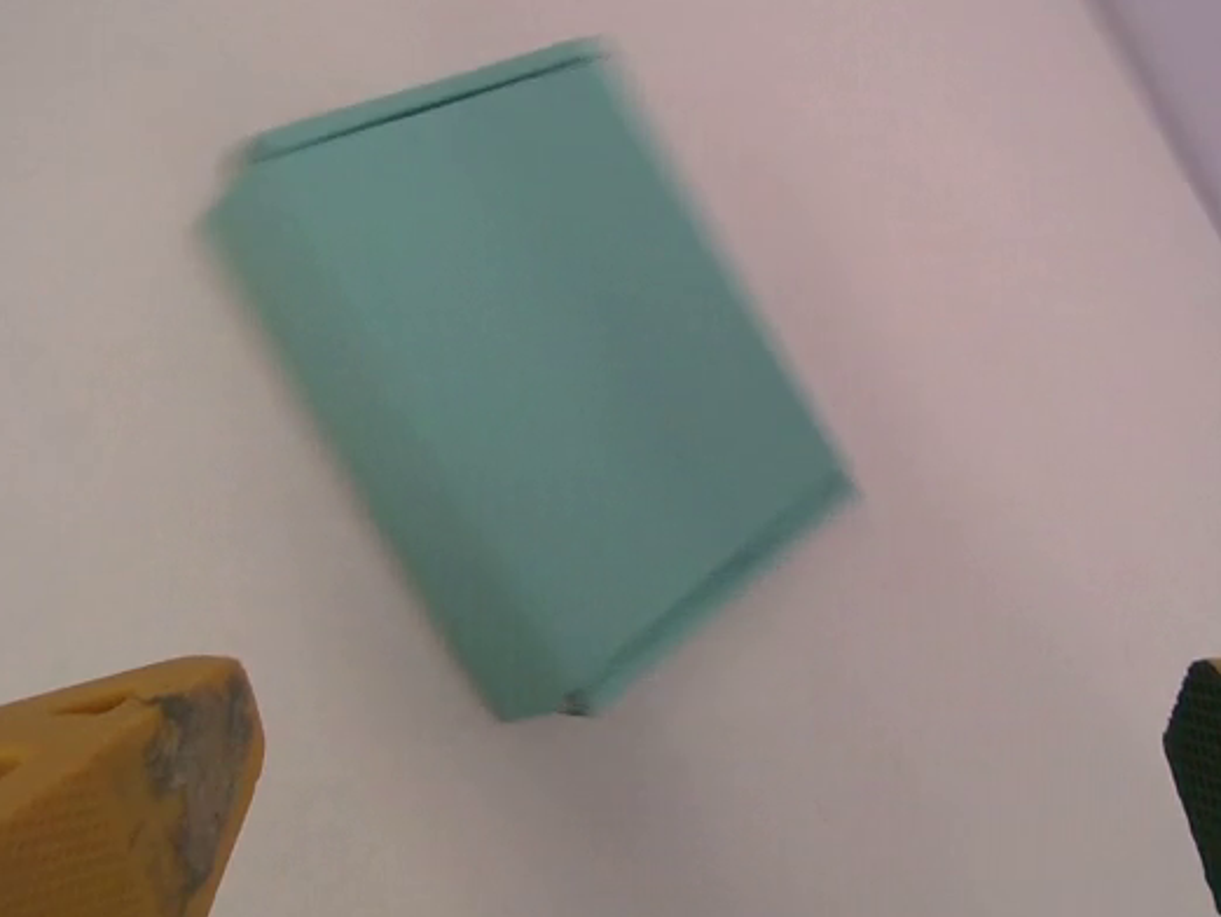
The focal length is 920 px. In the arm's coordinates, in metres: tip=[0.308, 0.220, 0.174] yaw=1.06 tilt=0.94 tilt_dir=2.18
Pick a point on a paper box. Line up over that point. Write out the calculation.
Paper box: at (527, 373)
Spot straight below the gripper: (381, 714)
Offset right in the picture ≈ 0.014 m
Offset up in the picture ≈ 0.075 m
Picture right, in the arm's axes = (cos(yaw), sin(yaw)) = (cos(1.06), sin(1.06)) = (0.489, 0.872)
Picture up, in the arm's axes = (-sin(yaw), cos(yaw)) = (-0.872, 0.489)
Move = offset right * picture right + offset up * picture up = 0.014 * (0.489, 0.872) + 0.075 * (-0.872, 0.489) = (-0.059, 0.049) m
New position = tip + move = (0.308, 0.220) + (-0.059, 0.049) = (0.249, 0.269) m
Length of the move = sqrt((-0.059)^2 + 0.049^2) = 0.077 m
Already lined up (within 0.02 m)? 0.077 >= 0.02, so no
